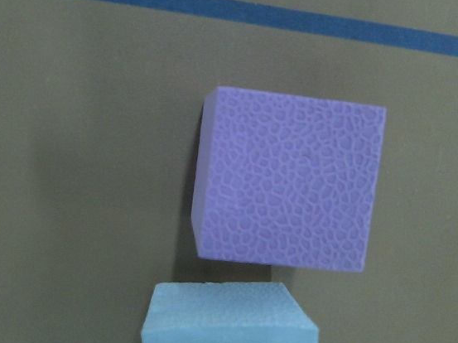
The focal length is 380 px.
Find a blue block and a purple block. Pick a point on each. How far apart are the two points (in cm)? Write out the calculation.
Blue block: pixel (230, 321), depth ≈ 13.6 cm
Purple block: pixel (287, 180), depth ≈ 13.4 cm
Offset in the image plane ≈ 5.4 cm
Depth offset = 13.6 − 13.4 = 0.2 cm
Total distance = √(offset in the image plane² + depth offset²) = √(5.4² + 0.2²) = 5.4 cm
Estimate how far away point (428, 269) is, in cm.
20.6
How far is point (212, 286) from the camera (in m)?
0.167
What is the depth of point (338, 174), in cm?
13.5
